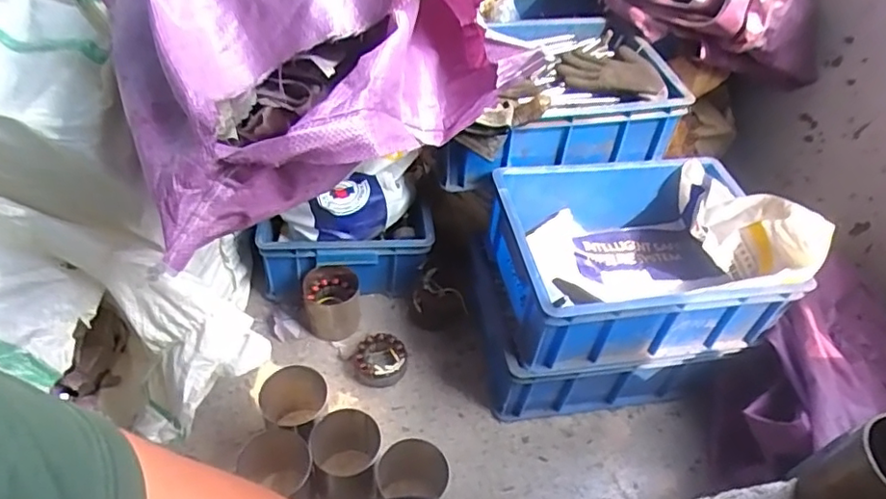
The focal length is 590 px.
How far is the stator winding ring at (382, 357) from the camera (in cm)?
99.5
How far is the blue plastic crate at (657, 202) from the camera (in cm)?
93.2
